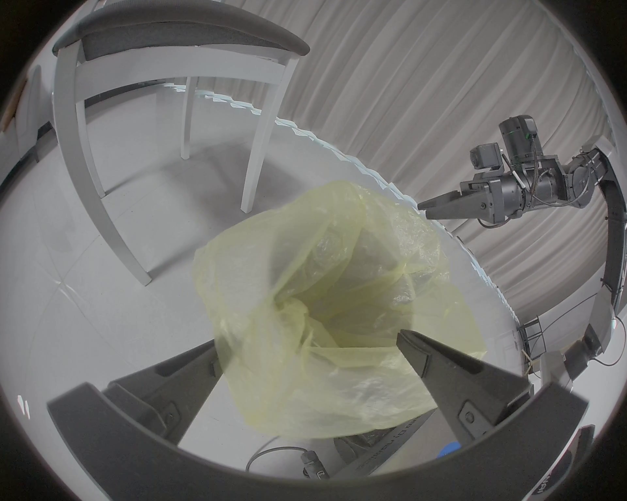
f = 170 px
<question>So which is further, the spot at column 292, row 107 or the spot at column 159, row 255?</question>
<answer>The farther one is the spot at column 292, row 107.</answer>
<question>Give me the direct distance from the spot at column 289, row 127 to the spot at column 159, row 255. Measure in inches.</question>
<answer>About 50.4 inches, straight-line.</answer>
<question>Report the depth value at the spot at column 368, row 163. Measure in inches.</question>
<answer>The spot at column 368, row 163 sits about 46.9 inches away.</answer>
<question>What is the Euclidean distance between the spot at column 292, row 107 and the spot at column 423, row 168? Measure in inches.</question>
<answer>Roughly 43.0 inches in a straight line.</answer>
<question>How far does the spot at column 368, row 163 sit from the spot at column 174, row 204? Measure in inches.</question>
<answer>Roughly 49.9 inches.</answer>
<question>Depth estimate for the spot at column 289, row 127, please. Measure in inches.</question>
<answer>44.5 inches or so.</answer>
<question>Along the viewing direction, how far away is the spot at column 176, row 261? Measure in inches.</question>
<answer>I'd say 12.9 inches.</answer>
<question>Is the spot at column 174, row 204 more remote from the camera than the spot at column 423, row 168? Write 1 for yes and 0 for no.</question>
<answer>0</answer>
